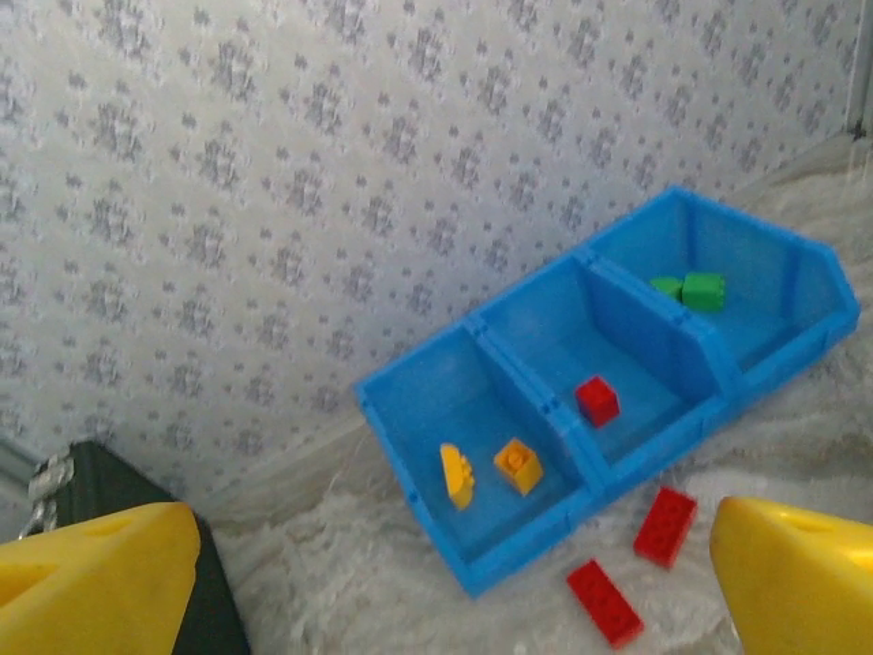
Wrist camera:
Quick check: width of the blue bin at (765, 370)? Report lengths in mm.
252 mm wide.

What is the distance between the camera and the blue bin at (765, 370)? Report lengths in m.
I'd say 0.498 m.

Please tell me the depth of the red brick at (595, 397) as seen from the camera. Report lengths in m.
It's 0.563 m away.

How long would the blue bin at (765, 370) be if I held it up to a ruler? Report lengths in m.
It's about 0.466 m long.

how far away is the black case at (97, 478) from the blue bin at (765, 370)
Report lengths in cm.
approx 63.2 cm

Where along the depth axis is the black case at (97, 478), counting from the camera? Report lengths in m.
Approximately 0.491 m.

